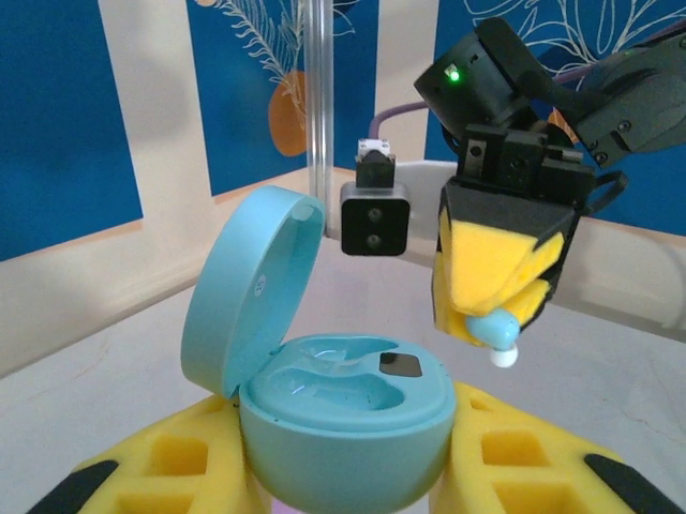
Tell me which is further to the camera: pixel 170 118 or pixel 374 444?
pixel 170 118

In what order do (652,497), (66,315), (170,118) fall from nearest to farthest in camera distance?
(652,497), (66,315), (170,118)

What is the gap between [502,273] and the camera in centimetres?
16.5

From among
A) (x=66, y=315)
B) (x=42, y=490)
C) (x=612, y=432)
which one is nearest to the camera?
(x=42, y=490)

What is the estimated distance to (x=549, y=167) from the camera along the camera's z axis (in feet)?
0.652

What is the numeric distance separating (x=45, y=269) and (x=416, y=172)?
0.514 metres

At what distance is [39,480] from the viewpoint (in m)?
0.380

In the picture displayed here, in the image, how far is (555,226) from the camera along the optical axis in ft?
0.575

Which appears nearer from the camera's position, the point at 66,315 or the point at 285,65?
the point at 66,315

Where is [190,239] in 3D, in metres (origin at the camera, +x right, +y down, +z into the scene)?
(-0.256, -0.029, 0.702)

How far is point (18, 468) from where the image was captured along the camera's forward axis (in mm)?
391

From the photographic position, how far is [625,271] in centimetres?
64.3

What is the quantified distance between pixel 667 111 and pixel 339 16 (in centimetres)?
68.8

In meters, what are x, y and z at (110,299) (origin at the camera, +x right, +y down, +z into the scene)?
(-0.342, 0.063, 0.615)

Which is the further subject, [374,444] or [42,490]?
[42,490]

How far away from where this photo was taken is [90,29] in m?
0.505

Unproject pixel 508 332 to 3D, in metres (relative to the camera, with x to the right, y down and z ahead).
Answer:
(0.065, 0.030, 0.166)

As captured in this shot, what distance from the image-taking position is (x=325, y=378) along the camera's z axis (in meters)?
0.083

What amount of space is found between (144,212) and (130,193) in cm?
3.7

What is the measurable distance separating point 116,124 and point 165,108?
78mm

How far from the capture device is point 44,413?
450 millimetres

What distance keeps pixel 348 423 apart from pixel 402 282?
0.657 metres
